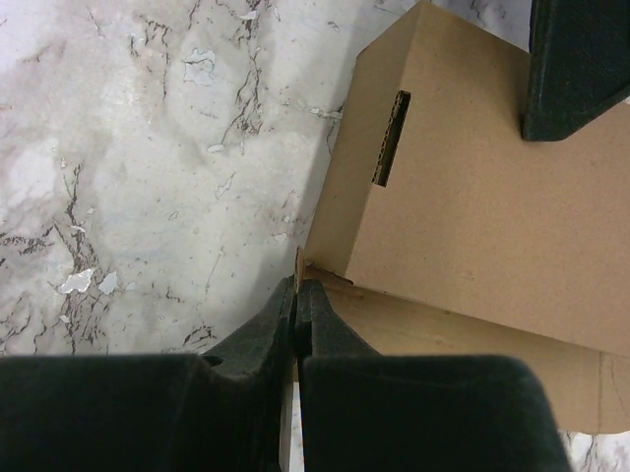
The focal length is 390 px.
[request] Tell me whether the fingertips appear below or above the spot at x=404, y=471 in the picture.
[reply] Above
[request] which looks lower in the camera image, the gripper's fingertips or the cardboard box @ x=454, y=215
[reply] The gripper's fingertips
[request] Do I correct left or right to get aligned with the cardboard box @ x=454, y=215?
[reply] Right
